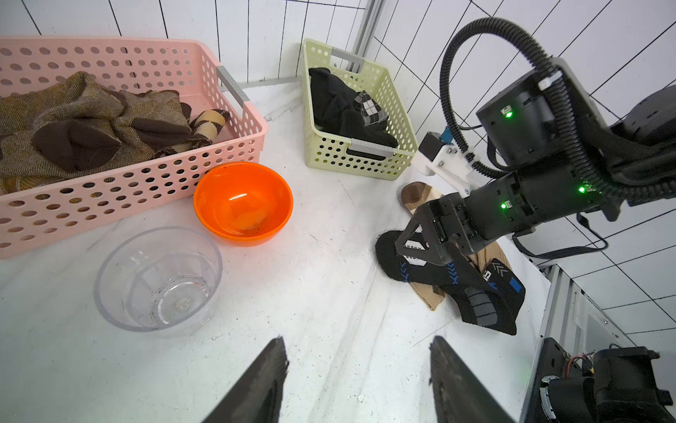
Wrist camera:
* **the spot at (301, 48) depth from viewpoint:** 21.9 in
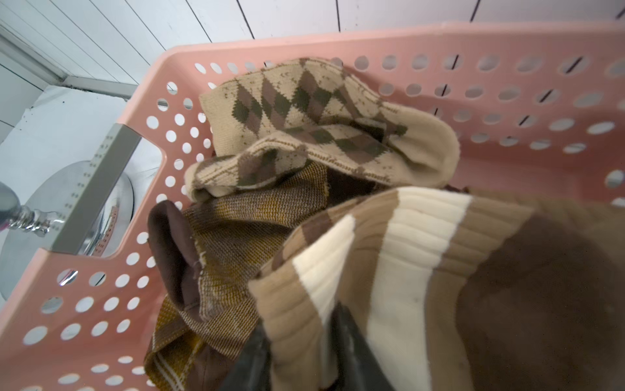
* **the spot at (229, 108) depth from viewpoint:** 6.5 in
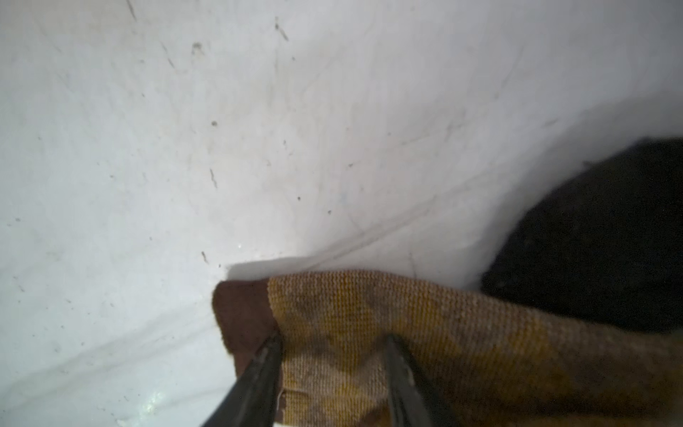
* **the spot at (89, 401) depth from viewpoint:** 5.4 in
